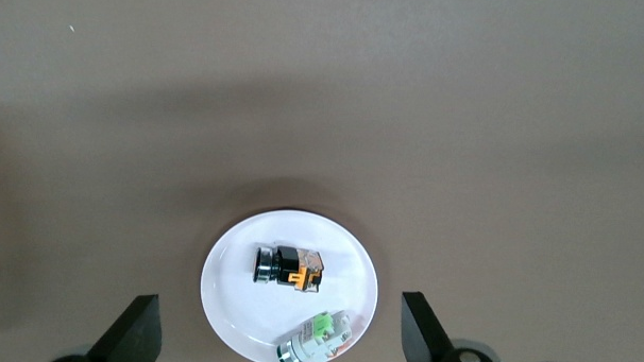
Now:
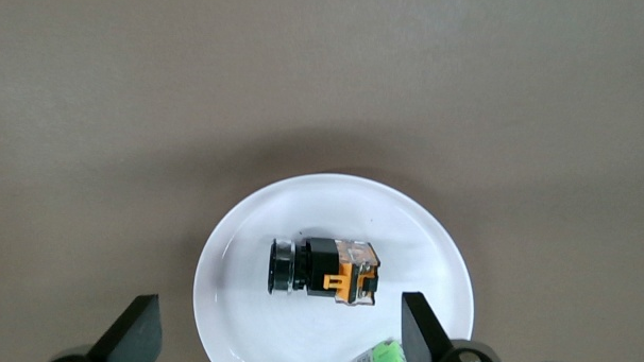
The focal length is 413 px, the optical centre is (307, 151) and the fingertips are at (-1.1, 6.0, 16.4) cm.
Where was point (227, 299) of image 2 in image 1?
[223, 283]
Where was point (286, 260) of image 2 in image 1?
[266, 262]
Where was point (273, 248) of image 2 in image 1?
[258, 254]
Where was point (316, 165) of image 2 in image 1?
[289, 201]
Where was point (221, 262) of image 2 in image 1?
[221, 258]
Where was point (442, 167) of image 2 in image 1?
[368, 209]
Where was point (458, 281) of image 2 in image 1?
[370, 279]
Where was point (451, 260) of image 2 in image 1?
[366, 266]
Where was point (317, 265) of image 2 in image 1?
[285, 267]
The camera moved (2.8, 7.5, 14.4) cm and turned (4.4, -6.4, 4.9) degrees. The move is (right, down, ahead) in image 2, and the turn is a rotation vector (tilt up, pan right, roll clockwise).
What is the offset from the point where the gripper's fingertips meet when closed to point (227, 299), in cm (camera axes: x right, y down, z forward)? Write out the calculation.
In image 1: (223, 283)
Lens distortion: small
Corrected for the turn = (223, 283) rotated by (-4.4, 6.4, -4.9) degrees = (281, 322)
Shift in x = 281 − 227 = 54 px
Pixels from centre = 281 − 307 = -26 px
Depth = (focal length × move right − pixels from centre × move ahead) / shift = (413 × 2.8 − (-26) × 14.4) / 54 = (1156.4 − (-374.4)) / 54 = 1530.8 / 54 = 28.3 cm
Right of the camera ≈ -5.5 cm
Down from the camera ≈ 10.3 cm
From the fingertips = (right, down, depth) − fingertips = (-5.5, 10.3, 28.3) − (-1.1, 6.0, 16.4) = (-4.4, 4.3, 11.9) cm
Between the fingers? no
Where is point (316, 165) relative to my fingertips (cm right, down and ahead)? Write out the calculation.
In image 1: (289, 201)
Lens distortion: small
Corrected for the turn = (289, 201) rotated by (-4.4, 6.4, -4.9) degrees = (341, 233)
Shift in y = 233 − 165 = 68 px
Pixels from centre = 233 − 151 = 82 px
Depth = (focal length × move down − pixels from centre × move ahead) / shift = (413 × 7.5 − 82 × 14.4) / 68 = (3097.5 − 1180.8) / 68 = 1916.7 / 68 = 28.2 cm
Right of the camera = (x − centre x) × depth / focal length = (316 − 307) × 28.2 / 413 = 0.6 cm
Down from the camera = (y − centre y) × depth / focal length = (165 − 151) × 28.2 / 413 = 1.0 cm
From the fingertips = (right, down, depth) − fingertips = (0.6, 1.0, 28.2) − (-1.1, 6.0, 16.4) = (1.7, -5.0, 11.8) cm
Between the fingers? no
